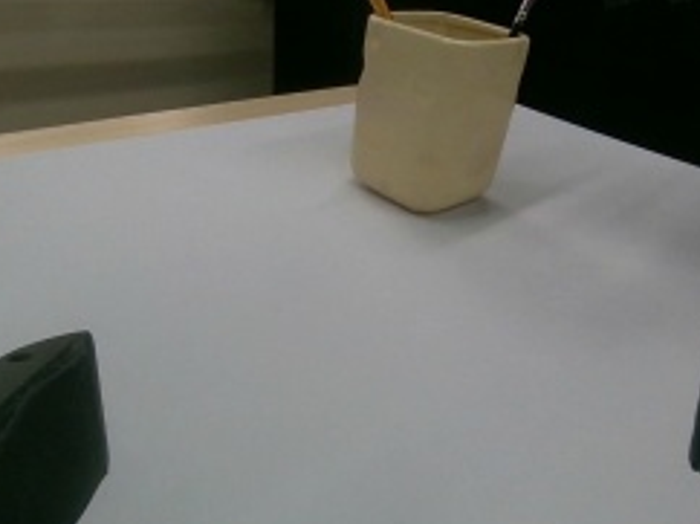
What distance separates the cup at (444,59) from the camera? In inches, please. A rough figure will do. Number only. 14
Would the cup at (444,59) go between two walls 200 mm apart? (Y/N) Y
